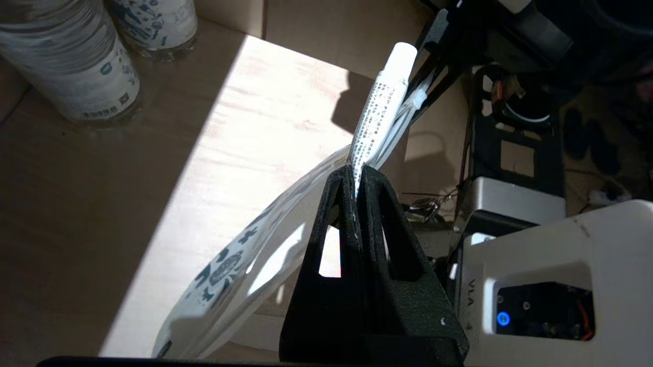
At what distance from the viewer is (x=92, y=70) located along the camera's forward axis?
22.4 cm

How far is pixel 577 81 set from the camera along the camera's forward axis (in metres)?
0.430

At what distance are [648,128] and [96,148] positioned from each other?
227.8cm

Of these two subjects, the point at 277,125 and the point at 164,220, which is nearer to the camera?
the point at 164,220

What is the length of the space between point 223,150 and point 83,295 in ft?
0.517

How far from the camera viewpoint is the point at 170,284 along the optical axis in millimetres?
257

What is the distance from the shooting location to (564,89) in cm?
44.6

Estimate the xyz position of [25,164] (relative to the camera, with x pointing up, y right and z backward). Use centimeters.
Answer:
(1.8, -24.8, -26.5)

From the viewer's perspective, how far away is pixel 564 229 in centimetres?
28.6

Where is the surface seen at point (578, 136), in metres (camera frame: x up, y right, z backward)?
(0.239, 1.180, -1.538)

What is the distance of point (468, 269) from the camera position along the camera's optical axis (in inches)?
16.75

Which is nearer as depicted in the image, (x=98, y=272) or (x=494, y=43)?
(x=494, y=43)

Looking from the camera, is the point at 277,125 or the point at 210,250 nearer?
the point at 210,250

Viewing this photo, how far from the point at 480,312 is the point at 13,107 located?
19.81 inches

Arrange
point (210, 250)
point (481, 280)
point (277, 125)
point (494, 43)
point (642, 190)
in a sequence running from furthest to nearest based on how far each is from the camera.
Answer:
point (642, 190) > point (481, 280) > point (277, 125) > point (210, 250) > point (494, 43)

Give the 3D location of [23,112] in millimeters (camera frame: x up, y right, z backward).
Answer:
(64, -261, -278)

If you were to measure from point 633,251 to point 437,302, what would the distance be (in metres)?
0.235

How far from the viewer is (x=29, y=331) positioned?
22.9 centimetres

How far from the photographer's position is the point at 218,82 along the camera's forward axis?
0.329m

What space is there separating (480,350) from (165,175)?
37.3 centimetres

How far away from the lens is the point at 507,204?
0.458 m

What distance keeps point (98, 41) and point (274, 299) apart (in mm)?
225

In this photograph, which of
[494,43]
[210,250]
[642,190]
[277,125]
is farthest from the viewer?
[642,190]
